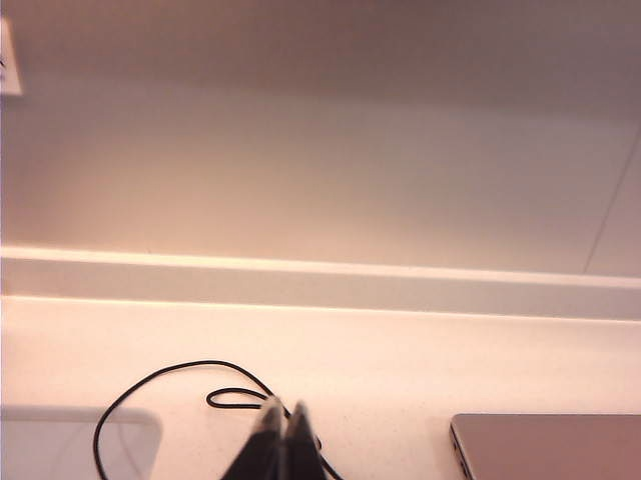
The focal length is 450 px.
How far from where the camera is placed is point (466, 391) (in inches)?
16.61

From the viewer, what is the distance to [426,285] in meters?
0.511

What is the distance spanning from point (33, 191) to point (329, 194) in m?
0.291

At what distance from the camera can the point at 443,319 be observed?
1.709 ft

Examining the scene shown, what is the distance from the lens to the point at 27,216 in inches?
18.13

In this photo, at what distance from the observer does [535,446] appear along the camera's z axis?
0.348 metres

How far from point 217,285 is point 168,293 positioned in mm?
54

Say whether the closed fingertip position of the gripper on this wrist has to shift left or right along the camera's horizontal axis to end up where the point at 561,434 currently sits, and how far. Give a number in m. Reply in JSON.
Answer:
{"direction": "right", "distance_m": 0.193}

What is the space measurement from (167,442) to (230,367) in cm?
8.9

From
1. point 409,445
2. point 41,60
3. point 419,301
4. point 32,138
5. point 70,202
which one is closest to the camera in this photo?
point 409,445

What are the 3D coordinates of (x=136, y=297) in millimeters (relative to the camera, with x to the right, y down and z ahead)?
(-208, 61, 494)

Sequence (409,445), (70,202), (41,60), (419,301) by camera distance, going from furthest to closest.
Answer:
(419,301), (70,202), (41,60), (409,445)

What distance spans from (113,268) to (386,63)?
13.41 inches

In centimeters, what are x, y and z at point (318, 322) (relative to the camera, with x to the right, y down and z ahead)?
(-1.1, 8.9, 49.5)

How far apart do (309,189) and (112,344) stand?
242mm

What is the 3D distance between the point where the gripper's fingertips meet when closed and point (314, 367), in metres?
0.346

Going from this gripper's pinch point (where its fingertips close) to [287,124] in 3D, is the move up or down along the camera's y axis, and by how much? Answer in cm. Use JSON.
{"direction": "up", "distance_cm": 14.9}

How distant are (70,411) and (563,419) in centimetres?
39.9

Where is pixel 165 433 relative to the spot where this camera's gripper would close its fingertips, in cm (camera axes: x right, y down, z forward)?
(-11.7, 11.1, 25.7)

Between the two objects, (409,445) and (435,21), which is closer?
(409,445)

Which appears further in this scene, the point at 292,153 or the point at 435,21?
the point at 292,153

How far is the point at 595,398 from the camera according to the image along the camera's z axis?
0.429 metres

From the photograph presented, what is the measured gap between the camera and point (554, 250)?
0.518 meters

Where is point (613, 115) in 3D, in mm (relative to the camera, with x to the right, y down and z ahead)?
(279, -124, 448)

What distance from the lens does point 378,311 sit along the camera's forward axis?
1.713ft

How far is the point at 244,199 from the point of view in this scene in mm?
466
